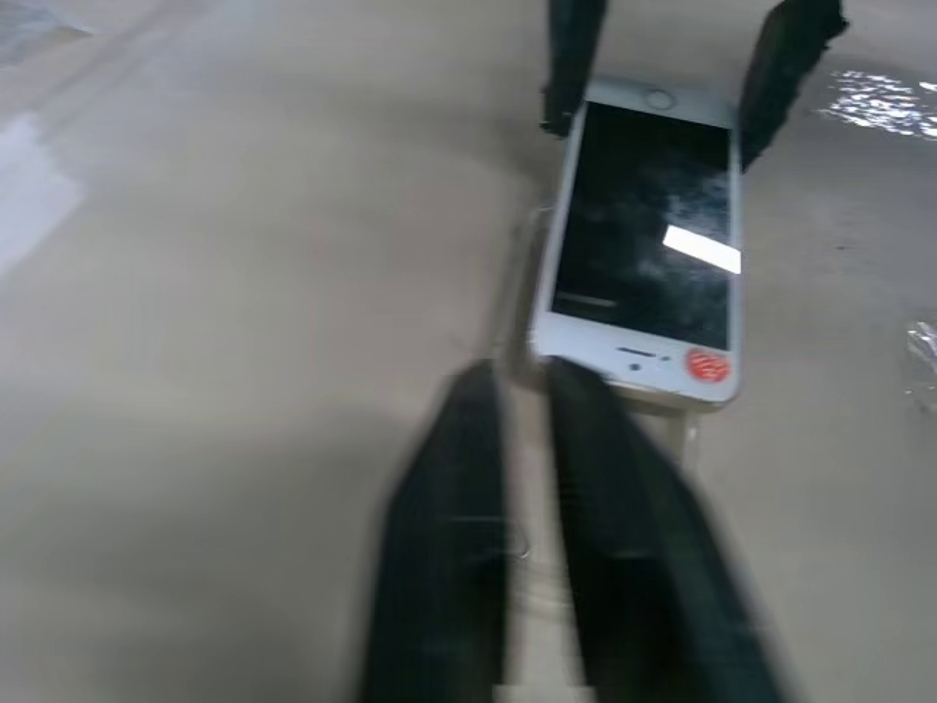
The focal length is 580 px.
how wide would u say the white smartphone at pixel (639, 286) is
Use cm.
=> 5.6 cm
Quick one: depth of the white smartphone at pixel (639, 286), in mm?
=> 165 mm
